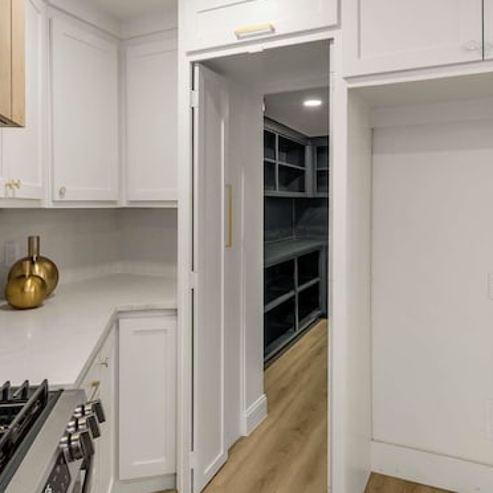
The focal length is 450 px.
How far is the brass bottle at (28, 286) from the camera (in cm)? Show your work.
Edge pixels: (26, 258), (26, 309)
Actual size ≈ 23.1 cm
Size in the image = 309 − 258 = 51 px
Depth = focal length × actual size / size in the image = 450 × 23.1 / 51 = 203.8 cm
